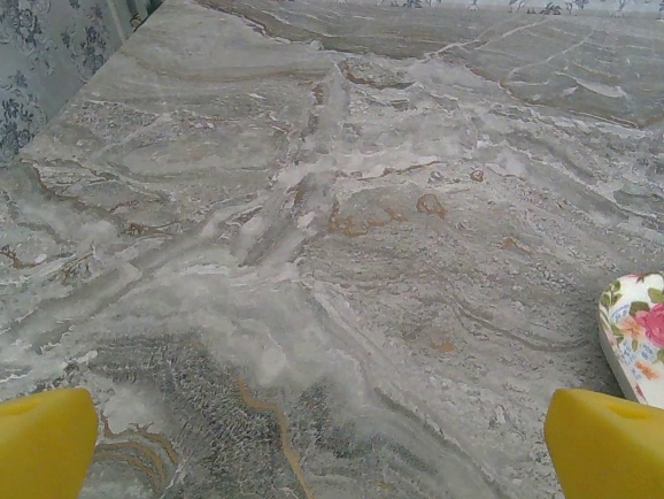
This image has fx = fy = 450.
Q1. to reach the floral tray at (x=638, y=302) do the jaws go right?
A1. Yes.

Q2. How much farther forward along the approach axis is the floral tray than the fingertips? Tell me briefly.
A2. About 0.077 m.

